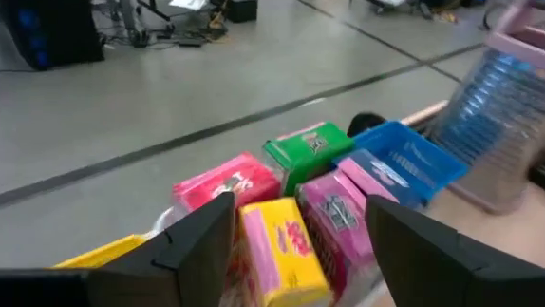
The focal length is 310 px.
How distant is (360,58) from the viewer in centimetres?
270.4

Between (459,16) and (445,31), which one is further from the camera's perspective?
(459,16)

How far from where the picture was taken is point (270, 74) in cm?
235.5

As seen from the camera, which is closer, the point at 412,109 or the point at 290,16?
the point at 412,109

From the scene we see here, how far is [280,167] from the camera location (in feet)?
0.782

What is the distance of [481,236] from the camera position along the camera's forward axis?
0.362m

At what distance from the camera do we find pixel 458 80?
8.362ft

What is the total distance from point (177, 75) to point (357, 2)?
9.074 ft

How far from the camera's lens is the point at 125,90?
6.617 feet

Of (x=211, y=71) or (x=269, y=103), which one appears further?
(x=211, y=71)

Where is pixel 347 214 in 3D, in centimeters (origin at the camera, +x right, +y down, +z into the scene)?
(5.0, 4.0, 20.3)

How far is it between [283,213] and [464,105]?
12.56 inches

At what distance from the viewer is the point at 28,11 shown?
1.870 meters

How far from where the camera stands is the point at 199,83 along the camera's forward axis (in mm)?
2175

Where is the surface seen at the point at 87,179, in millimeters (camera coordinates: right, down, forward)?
(-872, 121, 1444)

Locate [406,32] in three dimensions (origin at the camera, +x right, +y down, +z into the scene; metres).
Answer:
(1.427, -1.282, 3.245)

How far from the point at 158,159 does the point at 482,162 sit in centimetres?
147.4

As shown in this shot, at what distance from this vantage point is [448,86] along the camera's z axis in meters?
2.456

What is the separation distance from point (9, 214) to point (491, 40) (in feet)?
5.485

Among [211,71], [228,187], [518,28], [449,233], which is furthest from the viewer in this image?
[211,71]

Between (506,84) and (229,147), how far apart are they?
1.453 meters

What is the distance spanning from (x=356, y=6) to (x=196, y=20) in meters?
2.014

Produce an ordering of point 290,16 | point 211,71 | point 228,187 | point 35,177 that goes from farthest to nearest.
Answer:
point 290,16 > point 211,71 > point 35,177 > point 228,187
